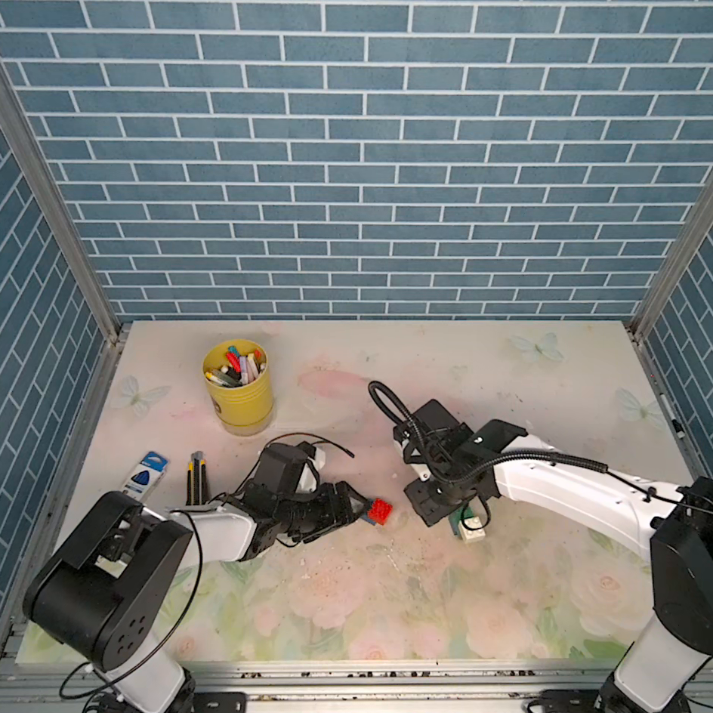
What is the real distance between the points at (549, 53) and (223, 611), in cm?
97.9
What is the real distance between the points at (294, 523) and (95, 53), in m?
0.762
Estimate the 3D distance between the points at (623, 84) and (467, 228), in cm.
33.5
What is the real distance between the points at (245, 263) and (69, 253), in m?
0.338
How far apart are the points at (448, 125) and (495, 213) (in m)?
0.203
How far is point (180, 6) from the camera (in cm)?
78.7
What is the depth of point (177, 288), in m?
1.188
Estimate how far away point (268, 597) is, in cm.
86.4
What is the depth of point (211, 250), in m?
1.114
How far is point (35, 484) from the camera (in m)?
0.986
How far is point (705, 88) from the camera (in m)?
0.880
